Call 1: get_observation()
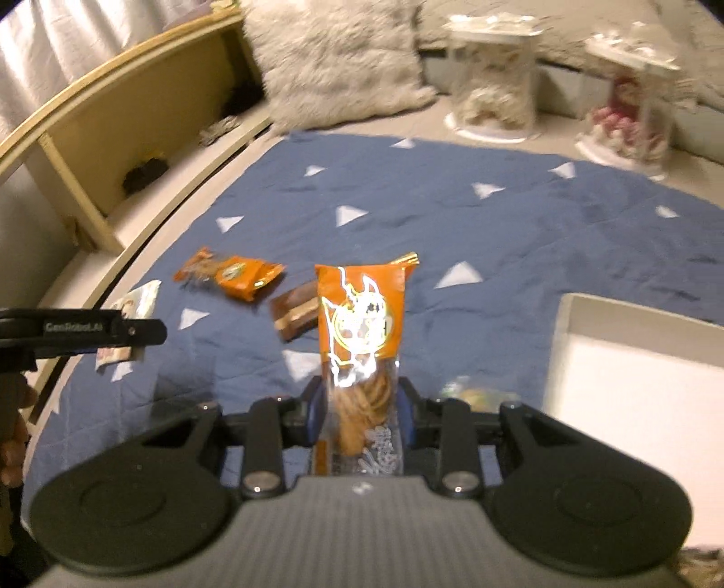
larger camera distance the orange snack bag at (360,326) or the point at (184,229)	The point at (184,229).
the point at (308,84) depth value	0.56 m.
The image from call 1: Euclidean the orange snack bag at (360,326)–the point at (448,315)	0.20 m.
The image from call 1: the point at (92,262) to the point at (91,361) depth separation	0.14 m.
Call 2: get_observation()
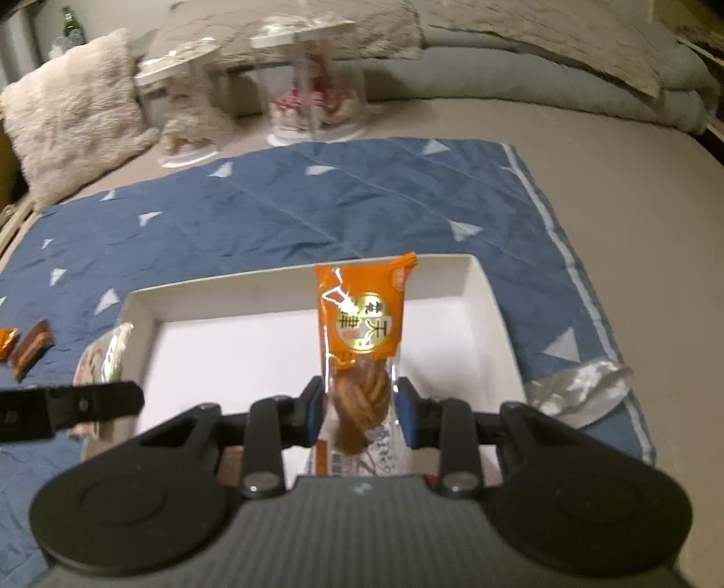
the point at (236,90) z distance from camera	0.64 m.
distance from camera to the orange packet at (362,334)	0.14 m.
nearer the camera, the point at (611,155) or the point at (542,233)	The point at (542,233).
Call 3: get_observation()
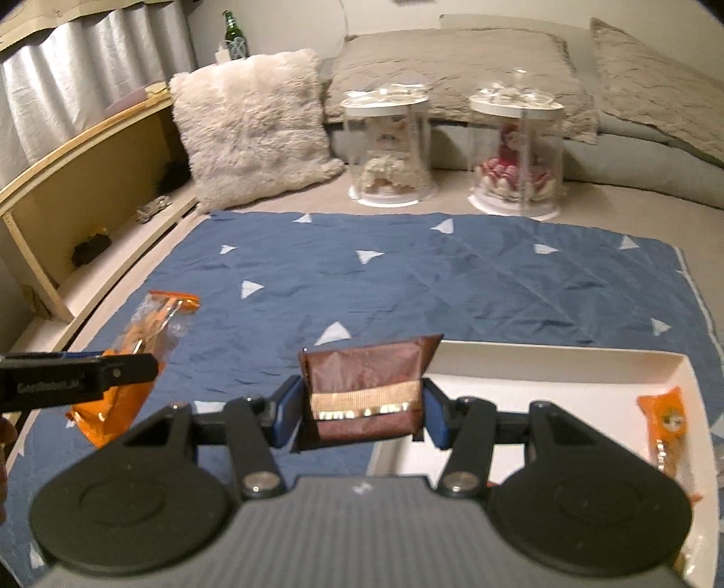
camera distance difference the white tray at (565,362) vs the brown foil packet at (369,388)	0.17 m.
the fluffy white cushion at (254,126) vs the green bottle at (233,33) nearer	The fluffy white cushion.
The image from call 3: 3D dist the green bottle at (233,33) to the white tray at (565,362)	1.39 m.
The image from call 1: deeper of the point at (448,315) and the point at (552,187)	The point at (552,187).
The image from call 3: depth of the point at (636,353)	0.26 m.
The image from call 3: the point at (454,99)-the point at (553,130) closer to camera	The point at (553,130).
